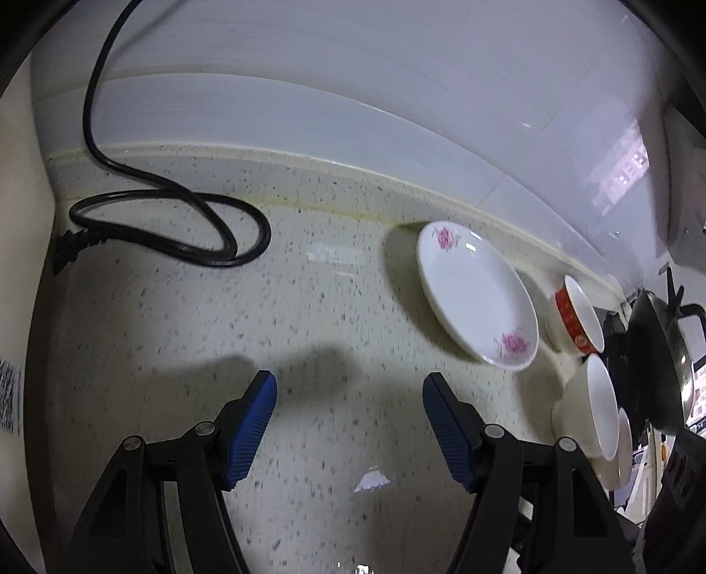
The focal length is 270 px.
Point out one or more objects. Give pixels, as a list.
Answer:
- black cable [177, 230]

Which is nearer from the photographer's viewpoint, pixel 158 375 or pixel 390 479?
pixel 158 375

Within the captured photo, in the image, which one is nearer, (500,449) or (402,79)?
(500,449)

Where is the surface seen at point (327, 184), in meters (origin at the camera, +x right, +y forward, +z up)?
(-0.016, 0.195, 0.092)

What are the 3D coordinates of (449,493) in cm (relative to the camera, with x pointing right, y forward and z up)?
(6.7, 13.8, -12.5)

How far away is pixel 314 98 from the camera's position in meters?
0.139

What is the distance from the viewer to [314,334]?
164mm

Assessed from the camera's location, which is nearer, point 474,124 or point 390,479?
point 390,479

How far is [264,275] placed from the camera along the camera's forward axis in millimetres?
169

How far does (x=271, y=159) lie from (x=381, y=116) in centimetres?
8.4

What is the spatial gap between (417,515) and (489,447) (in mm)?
103

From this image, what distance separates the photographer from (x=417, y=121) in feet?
0.537

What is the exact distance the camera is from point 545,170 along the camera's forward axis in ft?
0.683

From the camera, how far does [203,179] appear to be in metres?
0.163

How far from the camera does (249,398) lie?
3.56 inches

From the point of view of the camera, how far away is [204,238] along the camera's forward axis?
6.44 inches

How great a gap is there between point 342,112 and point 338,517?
24.5 centimetres

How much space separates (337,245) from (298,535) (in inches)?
7.72
